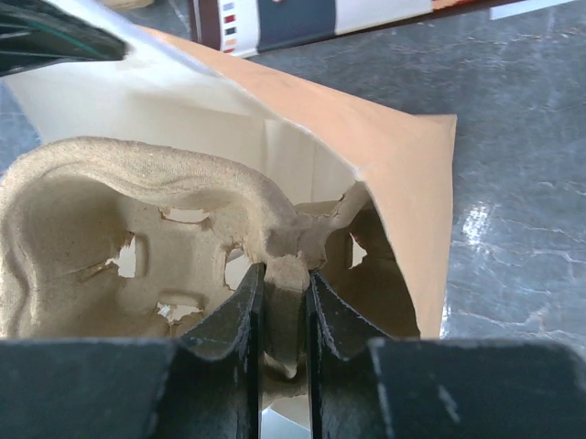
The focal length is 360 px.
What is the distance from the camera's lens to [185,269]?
156mm

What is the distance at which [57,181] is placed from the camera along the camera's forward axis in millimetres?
112

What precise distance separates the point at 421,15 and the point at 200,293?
33.5cm

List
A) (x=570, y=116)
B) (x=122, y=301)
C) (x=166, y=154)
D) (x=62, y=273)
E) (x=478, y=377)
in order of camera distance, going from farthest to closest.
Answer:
(x=570, y=116), (x=122, y=301), (x=62, y=273), (x=166, y=154), (x=478, y=377)

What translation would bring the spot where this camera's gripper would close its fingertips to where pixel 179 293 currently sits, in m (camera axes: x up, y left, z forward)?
(-0.011, 0.047, 0.009)

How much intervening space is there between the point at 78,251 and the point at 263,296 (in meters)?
0.08

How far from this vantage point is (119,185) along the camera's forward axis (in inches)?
4.35

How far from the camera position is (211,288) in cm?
15.7

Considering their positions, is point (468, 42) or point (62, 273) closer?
point (62, 273)

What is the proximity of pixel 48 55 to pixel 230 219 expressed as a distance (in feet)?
0.39

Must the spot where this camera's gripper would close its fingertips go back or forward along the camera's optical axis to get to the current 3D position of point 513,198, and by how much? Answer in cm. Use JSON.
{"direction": "forward", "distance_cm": 18.2}

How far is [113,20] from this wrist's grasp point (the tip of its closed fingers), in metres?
0.14

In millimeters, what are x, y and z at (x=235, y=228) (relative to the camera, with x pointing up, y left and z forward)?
(-3, 22, 143)

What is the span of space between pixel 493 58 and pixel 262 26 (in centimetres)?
24.4

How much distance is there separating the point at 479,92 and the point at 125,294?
1.111 ft

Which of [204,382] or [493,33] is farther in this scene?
[493,33]

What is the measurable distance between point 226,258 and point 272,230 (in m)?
0.04

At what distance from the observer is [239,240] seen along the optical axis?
145mm

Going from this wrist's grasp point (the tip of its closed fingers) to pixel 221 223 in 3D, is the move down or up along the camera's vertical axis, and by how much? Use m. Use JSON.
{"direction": "up", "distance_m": 0.019}

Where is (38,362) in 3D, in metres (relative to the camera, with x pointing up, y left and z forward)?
(-0.013, 0.023, 0.033)

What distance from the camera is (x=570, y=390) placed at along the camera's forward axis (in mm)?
31

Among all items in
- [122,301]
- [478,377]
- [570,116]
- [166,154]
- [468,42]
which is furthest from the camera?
[468,42]

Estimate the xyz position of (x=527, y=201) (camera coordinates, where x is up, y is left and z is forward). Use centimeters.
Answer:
(1.7, -21.8, 32.6)

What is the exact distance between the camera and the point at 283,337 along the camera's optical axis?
121 millimetres

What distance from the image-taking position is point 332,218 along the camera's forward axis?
4.92 inches

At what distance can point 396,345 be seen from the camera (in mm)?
34

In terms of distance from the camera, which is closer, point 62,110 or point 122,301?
point 122,301
